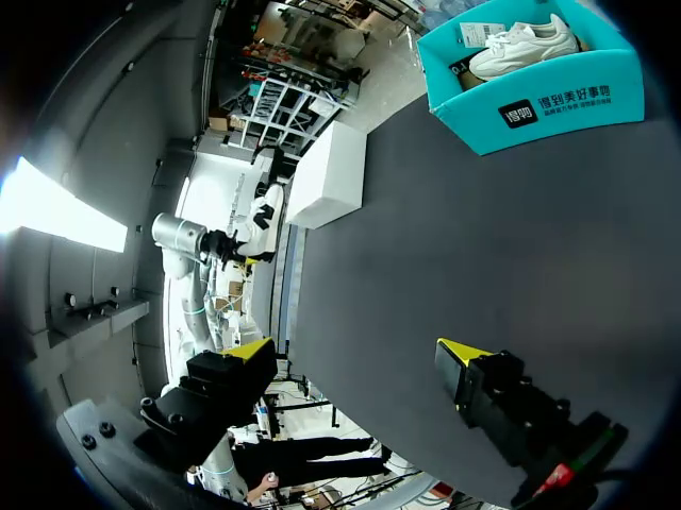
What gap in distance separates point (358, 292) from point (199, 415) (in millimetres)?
614

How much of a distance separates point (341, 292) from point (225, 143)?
16.420 feet

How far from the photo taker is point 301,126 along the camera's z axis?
12.035 feet

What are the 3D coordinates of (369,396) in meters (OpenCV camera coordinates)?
(0.037, 0.368, 0.528)

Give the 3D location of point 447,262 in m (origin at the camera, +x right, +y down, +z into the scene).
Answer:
(0.177, 0.003, 0.410)

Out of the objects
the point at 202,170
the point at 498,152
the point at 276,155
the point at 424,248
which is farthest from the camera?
the point at 202,170

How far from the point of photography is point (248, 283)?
3976mm

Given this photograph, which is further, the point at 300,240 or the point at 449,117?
the point at 300,240

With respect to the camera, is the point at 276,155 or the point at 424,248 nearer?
the point at 424,248

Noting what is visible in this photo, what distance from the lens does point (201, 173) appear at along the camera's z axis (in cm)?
365.9

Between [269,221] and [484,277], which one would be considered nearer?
[484,277]

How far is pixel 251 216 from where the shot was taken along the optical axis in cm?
64.9

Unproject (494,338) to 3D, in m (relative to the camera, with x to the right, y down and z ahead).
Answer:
(0.227, 0.127, 0.302)

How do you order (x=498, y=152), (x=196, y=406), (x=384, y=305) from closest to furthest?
(x=196, y=406) < (x=498, y=152) < (x=384, y=305)

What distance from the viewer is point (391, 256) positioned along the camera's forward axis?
1.813ft

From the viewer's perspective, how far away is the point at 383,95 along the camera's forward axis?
2135 mm

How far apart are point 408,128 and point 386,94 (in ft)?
7.303

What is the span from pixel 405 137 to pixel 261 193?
3512mm

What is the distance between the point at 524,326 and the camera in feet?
0.858

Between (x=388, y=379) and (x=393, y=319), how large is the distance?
15.3 centimetres

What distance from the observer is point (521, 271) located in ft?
0.921

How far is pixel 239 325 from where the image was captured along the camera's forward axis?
395.4 centimetres

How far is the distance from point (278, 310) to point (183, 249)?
95.0cm
